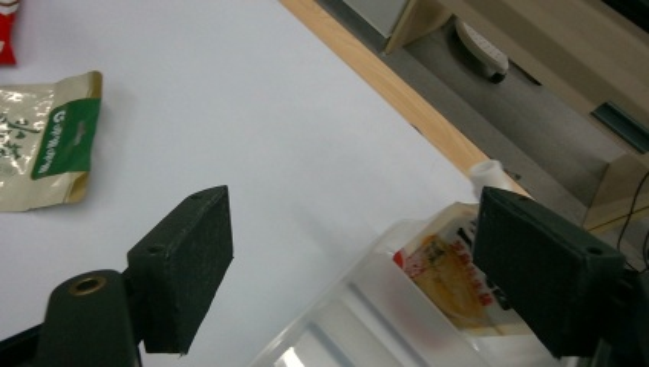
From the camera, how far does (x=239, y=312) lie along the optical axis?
258mm

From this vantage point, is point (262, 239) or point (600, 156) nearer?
point (262, 239)

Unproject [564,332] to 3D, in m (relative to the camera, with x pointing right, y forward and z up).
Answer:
(0.047, 0.065, -0.029)

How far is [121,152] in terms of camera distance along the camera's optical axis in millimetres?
297

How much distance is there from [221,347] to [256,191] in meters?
0.135

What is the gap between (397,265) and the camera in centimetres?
29.1

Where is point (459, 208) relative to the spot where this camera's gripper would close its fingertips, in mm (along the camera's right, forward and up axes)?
(84, 115, -11)

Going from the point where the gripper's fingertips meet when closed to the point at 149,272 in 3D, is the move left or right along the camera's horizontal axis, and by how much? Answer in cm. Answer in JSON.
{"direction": "left", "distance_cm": 4.3}

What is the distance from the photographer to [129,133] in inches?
12.14

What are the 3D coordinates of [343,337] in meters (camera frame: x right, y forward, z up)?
(0.016, 0.272, -0.127)

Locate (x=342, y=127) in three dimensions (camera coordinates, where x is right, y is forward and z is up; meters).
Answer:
(0.022, 0.393, 0.065)

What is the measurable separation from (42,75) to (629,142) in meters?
1.561

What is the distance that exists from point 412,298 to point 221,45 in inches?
14.05

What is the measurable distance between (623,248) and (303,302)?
1.546m

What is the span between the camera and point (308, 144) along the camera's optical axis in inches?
14.37

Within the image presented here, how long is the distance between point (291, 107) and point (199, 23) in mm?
165

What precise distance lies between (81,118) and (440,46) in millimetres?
1821

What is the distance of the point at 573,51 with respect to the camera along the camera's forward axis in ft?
3.674

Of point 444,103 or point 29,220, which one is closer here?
point 29,220

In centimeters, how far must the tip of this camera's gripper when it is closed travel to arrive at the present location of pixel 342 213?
22.1

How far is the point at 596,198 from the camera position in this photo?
1.453 meters

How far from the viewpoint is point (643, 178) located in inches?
47.50

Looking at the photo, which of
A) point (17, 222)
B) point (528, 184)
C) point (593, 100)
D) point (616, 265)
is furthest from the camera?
point (528, 184)

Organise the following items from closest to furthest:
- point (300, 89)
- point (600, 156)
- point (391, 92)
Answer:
point (300, 89), point (391, 92), point (600, 156)

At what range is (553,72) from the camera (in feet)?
3.910

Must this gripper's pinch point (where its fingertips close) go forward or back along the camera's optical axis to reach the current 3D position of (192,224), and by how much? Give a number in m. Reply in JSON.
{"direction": "back", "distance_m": 0.037}

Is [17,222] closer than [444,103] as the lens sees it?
Yes
